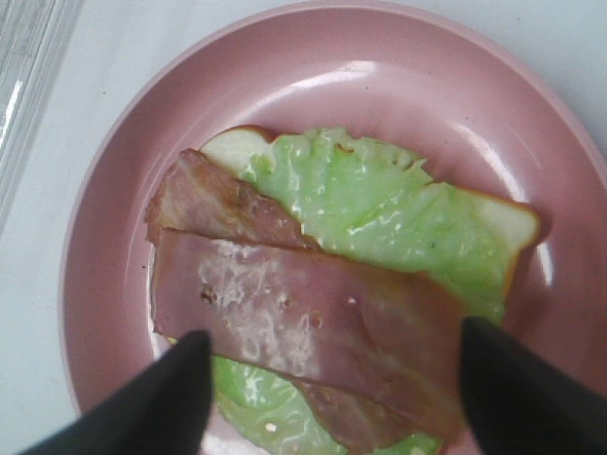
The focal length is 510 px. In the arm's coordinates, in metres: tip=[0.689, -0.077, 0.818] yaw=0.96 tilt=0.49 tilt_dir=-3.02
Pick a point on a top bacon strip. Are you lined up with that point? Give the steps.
Top bacon strip: at (307, 319)
Going straight down, the gripper lands at: (374, 323)
Gap right in the picture ≈ -0.023 m
Gap up in the picture ≈ 0.000 m
Picture right, in the arm's axes = (cos(yaw), sin(yaw)) = (cos(0.96), sin(0.96)) = (0.574, 0.819)
Picture up, in the arm's axes = (-sin(yaw), cos(yaw)) = (-0.819, 0.574)
Move = gap right * picture right + gap up * picture up = -0.023 * (0.574, 0.819) + 0.000 * (-0.819, 0.574) = (-0.013, -0.019) m
Target = tip + move = (0.689, -0.077) + (-0.013, -0.019) = (0.676, -0.096) m
Length of the move = sqrt((-0.013)^2 + (-0.019)^2) = 0.023 m
Lined up (within 0.02 m)? 0.023 >= 0.02, so no
